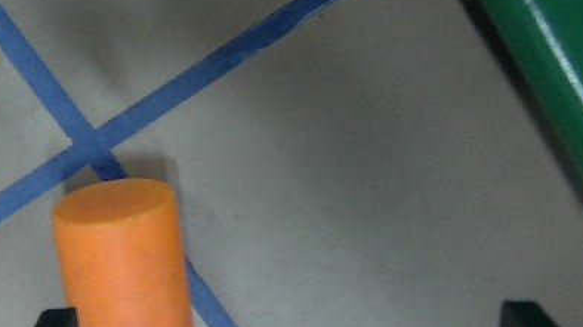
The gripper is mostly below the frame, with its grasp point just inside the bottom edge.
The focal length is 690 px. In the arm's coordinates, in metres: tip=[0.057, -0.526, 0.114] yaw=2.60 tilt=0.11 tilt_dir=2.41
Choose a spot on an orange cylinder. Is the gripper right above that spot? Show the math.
Orange cylinder: pixel (119, 246)
Where the gripper would land: (230, 176)
Offset right in the picture ≈ -0.044 m
Offset up in the picture ≈ -0.011 m
Picture right, in the arm's axes = (cos(yaw), sin(yaw)) = (cos(2.60), sin(2.60)) = (-0.857, 0.516)
Picture up, in the arm's axes = (-sin(yaw), cos(yaw)) = (-0.516, -0.857)
Move = offset right · picture right + offset up · picture up = -0.044 · (-0.857, 0.516) + (-0.011) · (-0.516, -0.857) = (0.043, -0.013) m
Goal = tip + move = (0.057, -0.526) + (0.043, -0.013) = (0.100, -0.539) m
Distance to move = √(0.043² + (-0.013)²) = 0.045 m
Lined up (within 0.02 m)? 0.045 ≥ 0.02, so no
